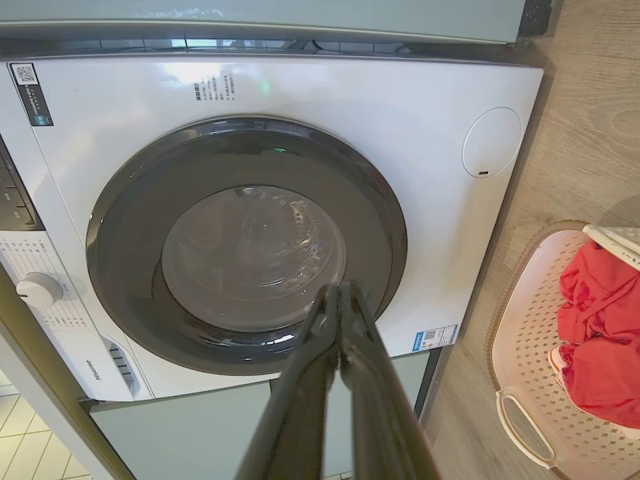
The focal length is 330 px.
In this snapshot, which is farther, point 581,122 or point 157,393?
point 157,393

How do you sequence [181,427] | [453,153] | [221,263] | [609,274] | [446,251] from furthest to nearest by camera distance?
[181,427]
[446,251]
[221,263]
[453,153]
[609,274]

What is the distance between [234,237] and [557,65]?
0.584 m

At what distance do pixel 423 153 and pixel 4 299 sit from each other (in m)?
0.676

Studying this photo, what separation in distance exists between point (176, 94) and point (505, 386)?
0.608 m

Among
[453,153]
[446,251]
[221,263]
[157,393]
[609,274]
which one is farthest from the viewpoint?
[157,393]

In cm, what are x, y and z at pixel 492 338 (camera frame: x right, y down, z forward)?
(26.7, 15.3, 49.6)

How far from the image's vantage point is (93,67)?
380 millimetres

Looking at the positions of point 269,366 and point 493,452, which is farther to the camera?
point 493,452

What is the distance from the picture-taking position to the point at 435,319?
723 mm

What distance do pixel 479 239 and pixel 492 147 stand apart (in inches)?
7.18

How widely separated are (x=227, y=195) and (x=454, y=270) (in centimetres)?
45.6

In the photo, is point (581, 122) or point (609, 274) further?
point (581, 122)

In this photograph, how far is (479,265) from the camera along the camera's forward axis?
0.662 meters

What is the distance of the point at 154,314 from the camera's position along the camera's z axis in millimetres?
545

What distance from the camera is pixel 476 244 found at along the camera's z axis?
626 millimetres

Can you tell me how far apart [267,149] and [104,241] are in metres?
0.262

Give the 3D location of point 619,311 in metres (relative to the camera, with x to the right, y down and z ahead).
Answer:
(0.349, 0.084, 0.359)

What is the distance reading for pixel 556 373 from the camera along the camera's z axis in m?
0.469

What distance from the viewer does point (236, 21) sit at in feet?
1.289

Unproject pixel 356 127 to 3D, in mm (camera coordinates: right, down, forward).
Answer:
(51, -160, 462)

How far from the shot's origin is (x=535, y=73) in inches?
18.79

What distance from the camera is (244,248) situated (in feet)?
1.813
